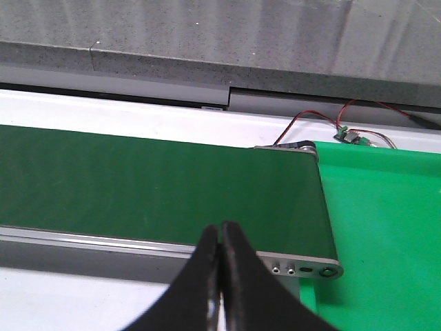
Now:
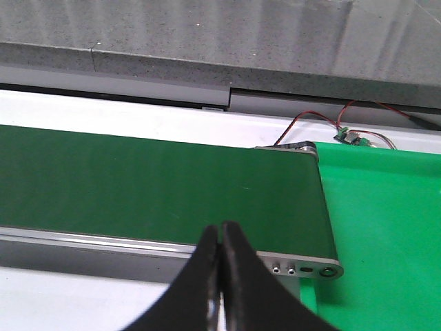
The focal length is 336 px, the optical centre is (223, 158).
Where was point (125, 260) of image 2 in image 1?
[124, 260]
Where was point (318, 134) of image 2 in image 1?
[317, 134]
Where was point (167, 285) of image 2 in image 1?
[166, 285]
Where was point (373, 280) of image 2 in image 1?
[373, 280]
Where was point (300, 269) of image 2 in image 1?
[299, 269]
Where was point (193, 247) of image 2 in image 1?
[193, 248]
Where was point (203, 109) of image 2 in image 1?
[203, 108]
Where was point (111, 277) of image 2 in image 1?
[110, 277]
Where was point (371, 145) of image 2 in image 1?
[371, 144]
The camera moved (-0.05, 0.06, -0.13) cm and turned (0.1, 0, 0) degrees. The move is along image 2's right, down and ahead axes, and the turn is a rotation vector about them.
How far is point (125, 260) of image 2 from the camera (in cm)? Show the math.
In image 1: (124, 260)
Lens distortion: small
Without the rotation = (124, 260) rotated by (-0.1, 0, 0) degrees = (124, 261)
Parallax in x = 124 - 125 = -1 px, too small to triangulate
Estimated depth ~ 32.0 cm
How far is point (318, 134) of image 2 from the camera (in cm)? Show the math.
In image 1: (317, 134)
Lens distortion: small
Without the rotation = (317, 134) rotated by (-0.1, 0, 0) degrees = (317, 135)
Parallax in x = 317 - 318 = -1 px, too small to triangulate
Estimated depth ~ 53.9 cm
